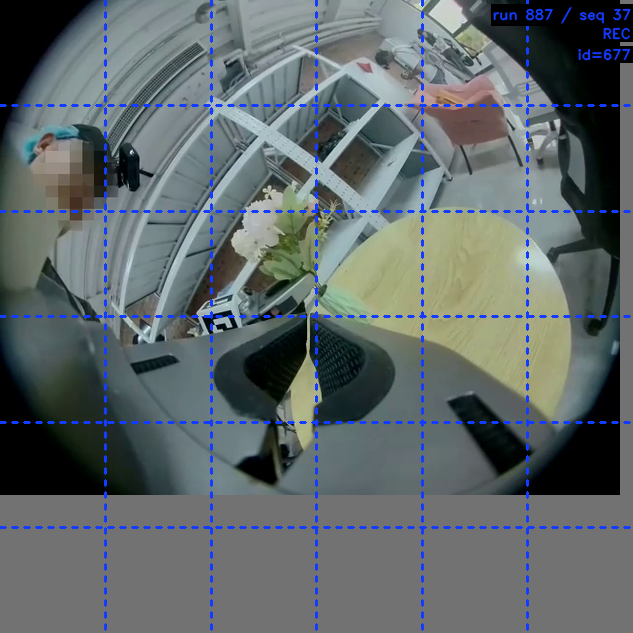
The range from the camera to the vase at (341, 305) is 9.5 inches.
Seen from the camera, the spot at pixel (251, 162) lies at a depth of 33.9 inches.
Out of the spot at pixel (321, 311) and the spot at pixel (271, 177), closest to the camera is the spot at pixel (321, 311).
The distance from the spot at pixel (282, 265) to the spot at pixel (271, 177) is 55.7 inches.
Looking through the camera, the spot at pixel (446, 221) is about 9.1 inches away.
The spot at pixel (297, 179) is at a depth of 53.6 inches.
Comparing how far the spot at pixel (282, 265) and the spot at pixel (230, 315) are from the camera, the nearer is the spot at pixel (230, 315).
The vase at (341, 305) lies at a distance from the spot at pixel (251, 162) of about 39.5 inches.
